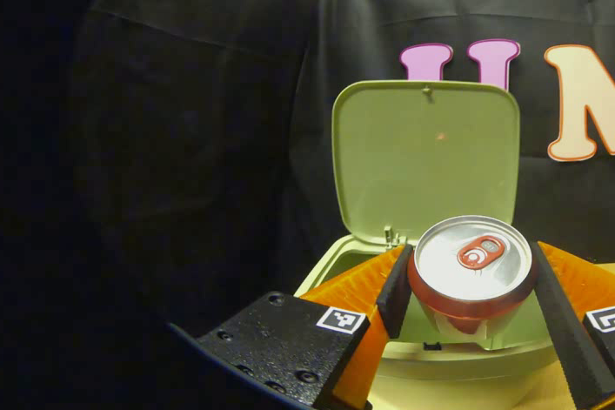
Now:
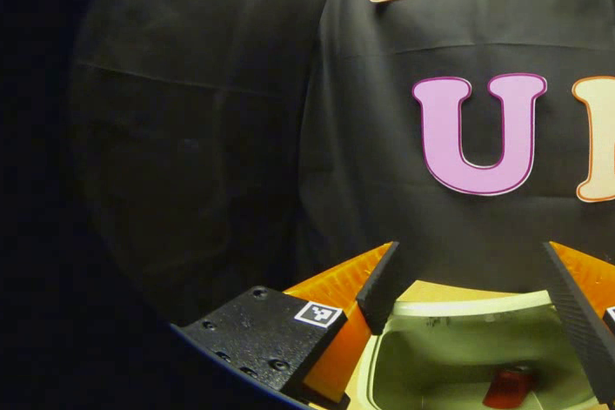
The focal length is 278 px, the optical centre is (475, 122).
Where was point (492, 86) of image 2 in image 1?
[471, 50]
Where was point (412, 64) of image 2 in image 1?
[401, 34]
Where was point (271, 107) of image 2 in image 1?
[271, 69]
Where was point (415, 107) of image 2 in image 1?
[401, 70]
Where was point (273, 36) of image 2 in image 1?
[278, 6]
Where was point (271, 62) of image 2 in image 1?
[274, 28]
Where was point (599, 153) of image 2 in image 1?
[569, 114]
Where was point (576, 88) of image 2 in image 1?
[548, 54]
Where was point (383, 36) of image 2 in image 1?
[376, 9]
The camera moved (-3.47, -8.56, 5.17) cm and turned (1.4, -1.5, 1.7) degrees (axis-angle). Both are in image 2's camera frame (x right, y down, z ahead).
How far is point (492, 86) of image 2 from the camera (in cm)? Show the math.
In image 1: (471, 50)
Lens distortion: too large to triangulate
Depth: about 59.5 cm
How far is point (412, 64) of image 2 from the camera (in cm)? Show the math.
In image 1: (401, 34)
Lens distortion: too large to triangulate
Depth: about 64.4 cm
